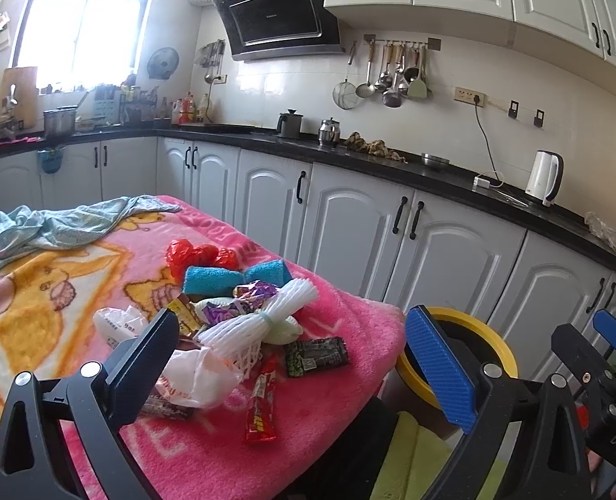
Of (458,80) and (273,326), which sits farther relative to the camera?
(458,80)

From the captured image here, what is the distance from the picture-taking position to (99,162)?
1.263m

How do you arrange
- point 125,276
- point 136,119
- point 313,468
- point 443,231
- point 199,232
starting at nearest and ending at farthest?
point 313,468 < point 125,276 < point 199,232 < point 443,231 < point 136,119

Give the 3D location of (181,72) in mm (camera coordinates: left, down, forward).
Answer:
(1099, -1571, 1902)

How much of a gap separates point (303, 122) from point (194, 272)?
147.2 centimetres

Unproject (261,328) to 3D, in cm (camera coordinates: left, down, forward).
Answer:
(4.6, 7.9, 26.9)

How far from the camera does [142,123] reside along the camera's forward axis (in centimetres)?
166.9

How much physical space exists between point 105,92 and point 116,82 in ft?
0.418

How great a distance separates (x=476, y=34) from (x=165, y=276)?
5.068 feet

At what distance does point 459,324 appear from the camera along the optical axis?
1.741 feet

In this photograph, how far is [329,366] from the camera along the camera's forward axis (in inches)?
11.84

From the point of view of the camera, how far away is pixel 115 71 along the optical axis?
4.700ft

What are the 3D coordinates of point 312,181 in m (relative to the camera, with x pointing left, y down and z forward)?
(-0.019, -0.258, 1.027)

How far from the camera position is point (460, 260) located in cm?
79.7

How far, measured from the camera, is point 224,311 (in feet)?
0.917

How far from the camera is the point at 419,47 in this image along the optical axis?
106.7 centimetres

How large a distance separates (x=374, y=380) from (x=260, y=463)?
0.173 meters

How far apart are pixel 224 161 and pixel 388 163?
2.571 feet

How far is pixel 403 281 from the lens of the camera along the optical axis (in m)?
0.932

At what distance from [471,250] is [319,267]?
59.6 cm

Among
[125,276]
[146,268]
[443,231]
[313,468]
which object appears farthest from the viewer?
[443,231]

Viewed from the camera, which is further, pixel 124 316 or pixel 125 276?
pixel 125 276

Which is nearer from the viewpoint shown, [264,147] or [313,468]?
[313,468]
